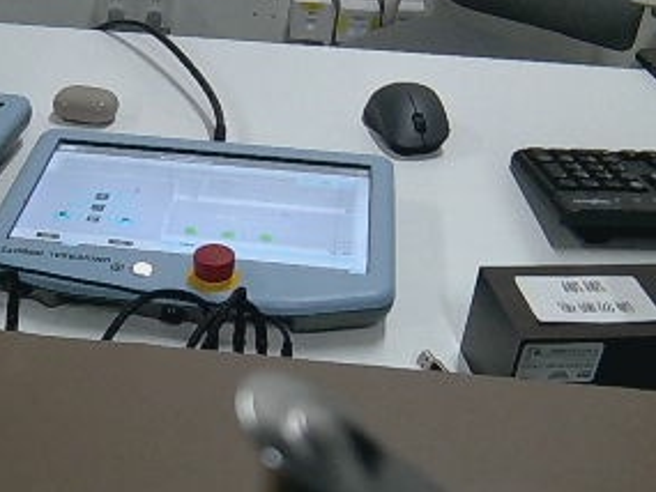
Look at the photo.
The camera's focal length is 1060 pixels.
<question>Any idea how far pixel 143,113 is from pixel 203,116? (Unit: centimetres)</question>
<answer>~5.7 centimetres</answer>
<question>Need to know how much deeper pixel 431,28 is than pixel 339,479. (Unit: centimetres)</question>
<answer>About 208.9 centimetres.</answer>
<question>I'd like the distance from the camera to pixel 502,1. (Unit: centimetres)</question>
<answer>Somewhere near 211.5 centimetres.</answer>
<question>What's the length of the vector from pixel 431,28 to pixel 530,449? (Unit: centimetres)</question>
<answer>roughly 183.9 centimetres</answer>
